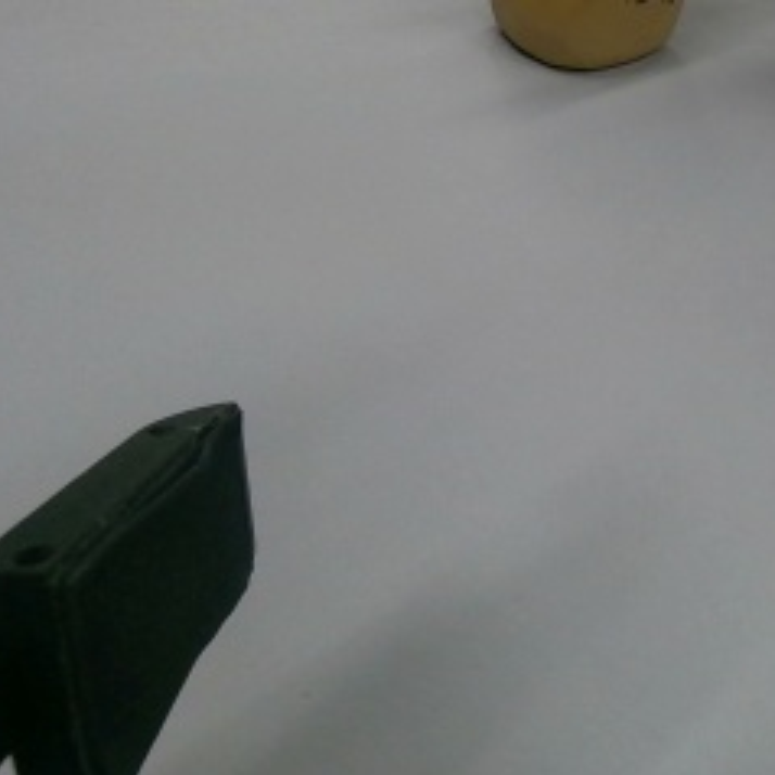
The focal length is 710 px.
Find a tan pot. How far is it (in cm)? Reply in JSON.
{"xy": [581, 34], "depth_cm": 28.2}
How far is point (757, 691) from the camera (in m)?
0.13
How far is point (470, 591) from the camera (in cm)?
14.2
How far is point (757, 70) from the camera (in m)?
0.32
